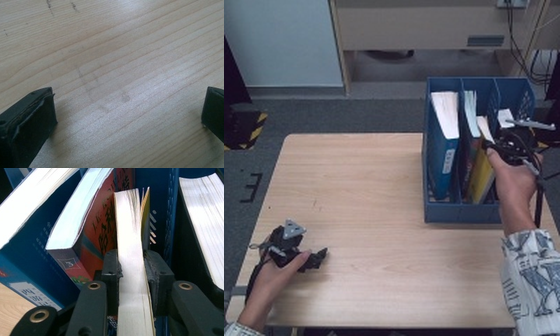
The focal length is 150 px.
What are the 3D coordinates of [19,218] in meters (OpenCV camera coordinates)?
(-0.066, -0.025, 0.111)

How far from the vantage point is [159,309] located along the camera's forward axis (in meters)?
0.07

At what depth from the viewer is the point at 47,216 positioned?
12.8cm

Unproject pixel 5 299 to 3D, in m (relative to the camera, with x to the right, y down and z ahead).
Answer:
(-0.260, 0.115, 0.377)

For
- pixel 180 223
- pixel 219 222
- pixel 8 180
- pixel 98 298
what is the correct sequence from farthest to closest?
1. pixel 8 180
2. pixel 180 223
3. pixel 219 222
4. pixel 98 298

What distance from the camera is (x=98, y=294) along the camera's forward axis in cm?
6.2

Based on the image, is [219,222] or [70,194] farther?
[70,194]

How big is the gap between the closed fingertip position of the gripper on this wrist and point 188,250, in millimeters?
52

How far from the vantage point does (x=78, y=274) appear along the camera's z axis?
3.86 inches

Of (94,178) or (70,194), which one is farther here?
(70,194)

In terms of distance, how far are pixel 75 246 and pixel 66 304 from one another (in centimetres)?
10.2

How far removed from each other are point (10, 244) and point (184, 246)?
134 mm

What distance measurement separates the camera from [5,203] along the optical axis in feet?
0.43

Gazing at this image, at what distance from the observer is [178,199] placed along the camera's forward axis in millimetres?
149

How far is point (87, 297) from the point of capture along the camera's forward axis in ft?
0.20

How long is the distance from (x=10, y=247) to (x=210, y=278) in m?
0.12

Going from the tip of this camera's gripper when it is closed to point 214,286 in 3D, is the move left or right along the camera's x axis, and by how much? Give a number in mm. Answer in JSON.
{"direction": "right", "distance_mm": 45}

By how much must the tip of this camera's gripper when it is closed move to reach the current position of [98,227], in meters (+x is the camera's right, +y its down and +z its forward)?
(-0.022, -0.025, 0.004)

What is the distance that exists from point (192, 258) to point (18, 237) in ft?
0.41

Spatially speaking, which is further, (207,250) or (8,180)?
(8,180)

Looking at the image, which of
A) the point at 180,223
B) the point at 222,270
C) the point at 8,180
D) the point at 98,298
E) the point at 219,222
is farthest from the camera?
the point at 8,180

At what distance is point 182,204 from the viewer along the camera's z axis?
13.6cm

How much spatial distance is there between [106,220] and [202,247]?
2.78 inches

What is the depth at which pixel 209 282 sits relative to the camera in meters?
0.09

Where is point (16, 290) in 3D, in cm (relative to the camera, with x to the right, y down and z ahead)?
(-8.0, 3.2, 12.9)

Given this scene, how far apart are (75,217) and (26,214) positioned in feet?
0.14

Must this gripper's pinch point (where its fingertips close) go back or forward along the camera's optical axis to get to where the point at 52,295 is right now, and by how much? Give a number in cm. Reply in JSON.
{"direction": "forward", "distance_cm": 2.8}
